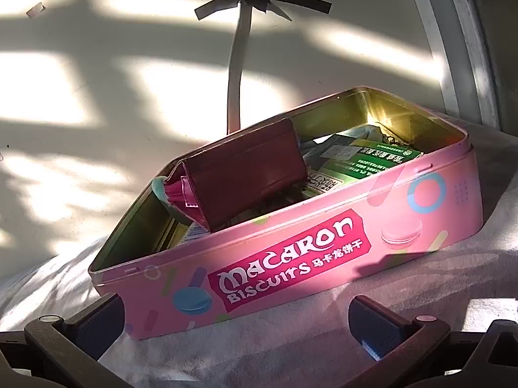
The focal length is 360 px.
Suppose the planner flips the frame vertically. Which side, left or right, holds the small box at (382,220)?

right

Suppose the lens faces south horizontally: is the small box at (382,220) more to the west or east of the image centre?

west

